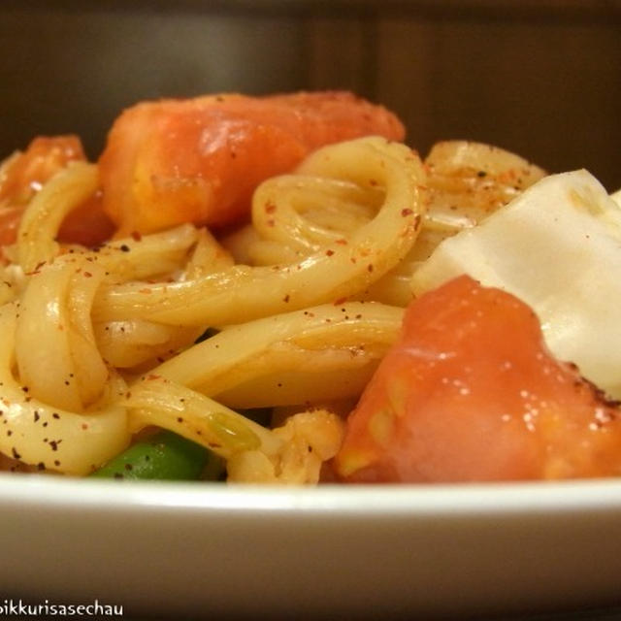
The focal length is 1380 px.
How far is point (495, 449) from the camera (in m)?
0.182
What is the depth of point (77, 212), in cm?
27.0
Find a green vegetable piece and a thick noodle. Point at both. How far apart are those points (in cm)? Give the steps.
Green vegetable piece: pixel (162, 460), depth: about 20.3 cm
Thick noodle: pixel (306, 274), depth: about 22.0 cm
Difference across the image: about 3.5 cm
Depth difference = 22.0 - 20.3 = 1.7 cm
Straight-line distance = sqrt(difference across the image^2 + depth difference^2) = sqrt(3.5^2 + 1.7^2) = 3.9 cm
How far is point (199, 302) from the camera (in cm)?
21.7
